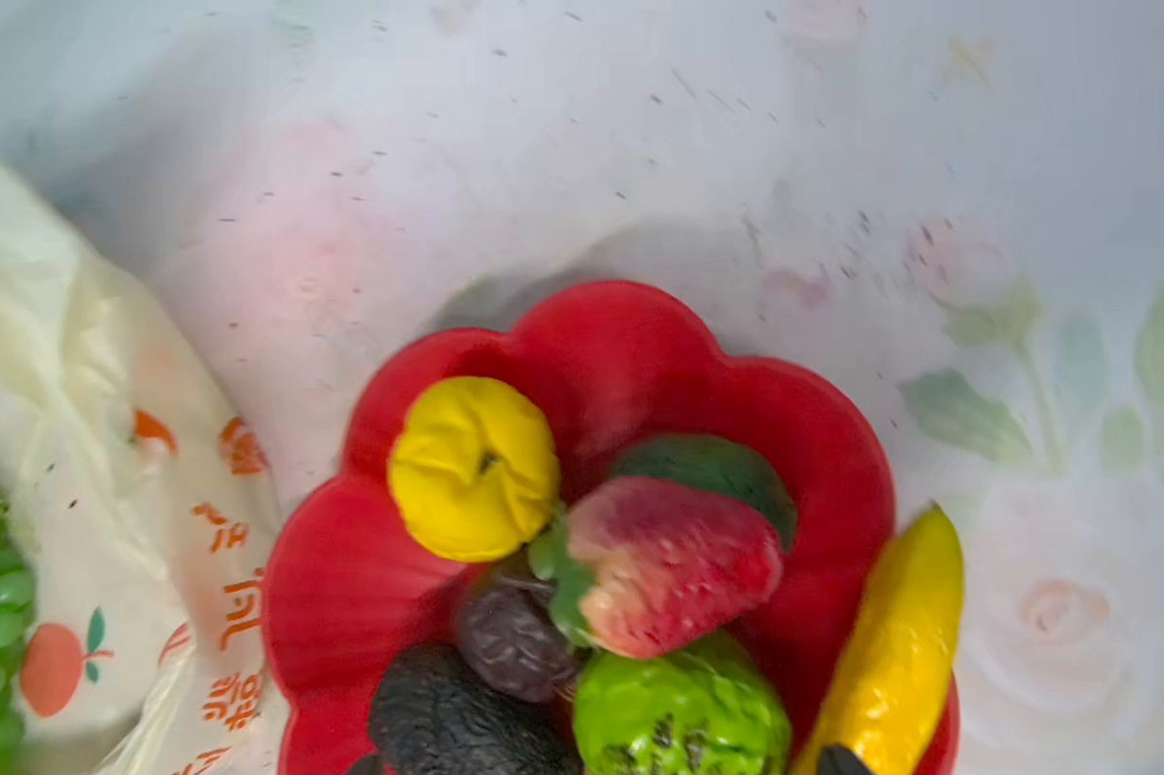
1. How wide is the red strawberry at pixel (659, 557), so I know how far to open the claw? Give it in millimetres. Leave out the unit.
69
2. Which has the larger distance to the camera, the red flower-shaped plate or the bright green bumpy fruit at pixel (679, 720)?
red flower-shaped plate
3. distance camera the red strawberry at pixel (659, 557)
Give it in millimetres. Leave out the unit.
186
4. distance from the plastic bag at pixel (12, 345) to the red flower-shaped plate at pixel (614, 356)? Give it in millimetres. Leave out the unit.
253
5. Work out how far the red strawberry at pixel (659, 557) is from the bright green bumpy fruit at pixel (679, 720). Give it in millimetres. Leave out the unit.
53
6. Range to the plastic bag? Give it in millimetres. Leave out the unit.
271
